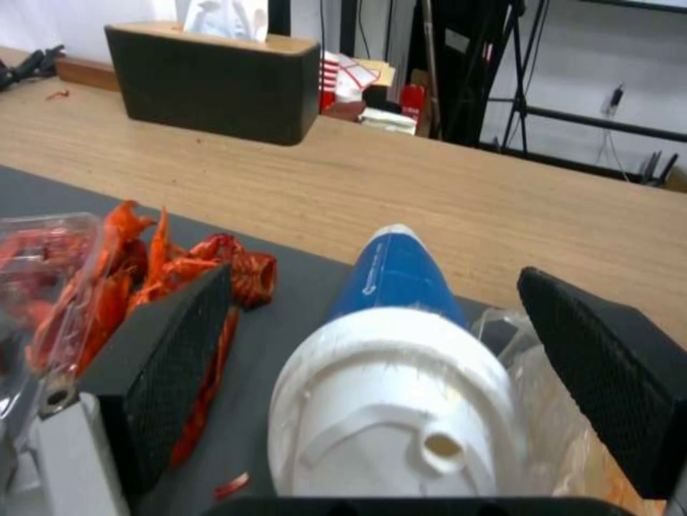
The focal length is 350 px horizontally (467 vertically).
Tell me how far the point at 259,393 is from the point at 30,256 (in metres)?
0.138

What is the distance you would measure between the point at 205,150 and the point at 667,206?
1.694 ft

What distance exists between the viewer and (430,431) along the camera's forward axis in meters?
0.097

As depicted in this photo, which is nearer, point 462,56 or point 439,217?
point 439,217

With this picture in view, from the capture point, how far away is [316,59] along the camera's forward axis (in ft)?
1.388

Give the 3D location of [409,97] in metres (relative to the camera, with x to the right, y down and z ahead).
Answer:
(0.423, -0.780, 2.243)

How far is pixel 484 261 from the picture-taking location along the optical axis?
0.290m

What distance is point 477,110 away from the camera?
1864 mm

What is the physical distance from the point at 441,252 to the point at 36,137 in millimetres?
442

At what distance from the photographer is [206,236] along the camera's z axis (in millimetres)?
279

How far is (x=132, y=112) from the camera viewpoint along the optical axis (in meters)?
0.427

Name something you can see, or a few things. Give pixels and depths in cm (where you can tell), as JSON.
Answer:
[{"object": "blue cup", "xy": [393, 279], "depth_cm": 14.0}, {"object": "small clear bag", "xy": [544, 400]}]

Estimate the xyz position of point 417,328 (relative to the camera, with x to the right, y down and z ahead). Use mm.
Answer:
(21, 15, 102)

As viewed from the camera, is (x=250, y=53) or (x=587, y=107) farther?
(x=587, y=107)

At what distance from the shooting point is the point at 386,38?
140.9cm

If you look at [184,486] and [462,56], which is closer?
[184,486]

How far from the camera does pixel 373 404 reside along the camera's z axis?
100 millimetres

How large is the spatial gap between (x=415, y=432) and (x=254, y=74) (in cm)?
35.5
